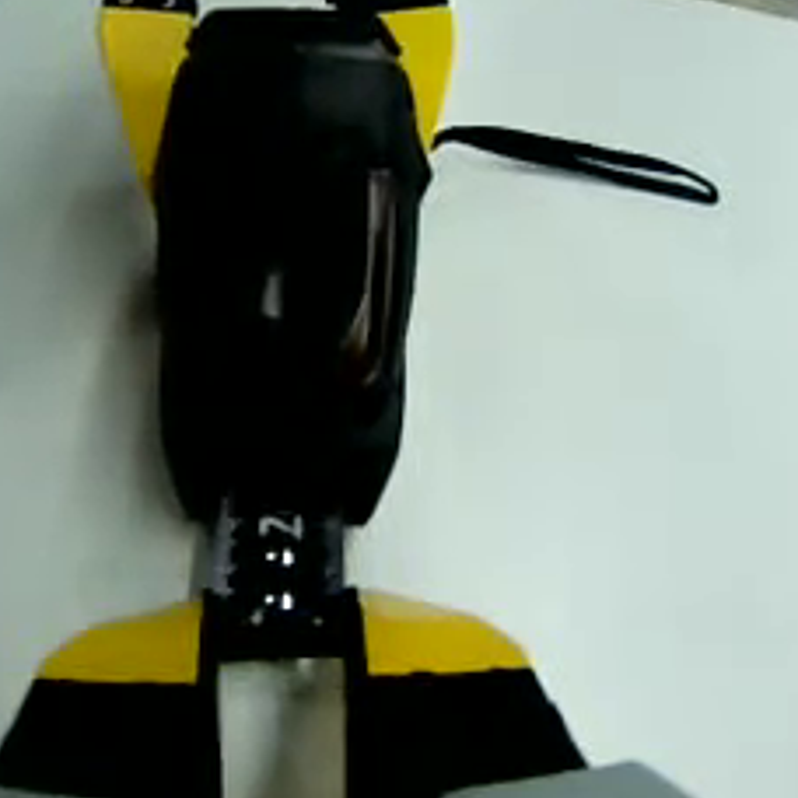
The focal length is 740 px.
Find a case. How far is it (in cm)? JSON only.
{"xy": [285, 257], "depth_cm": 12.0}
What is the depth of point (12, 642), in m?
0.124
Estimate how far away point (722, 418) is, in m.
0.168
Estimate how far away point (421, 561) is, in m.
0.141
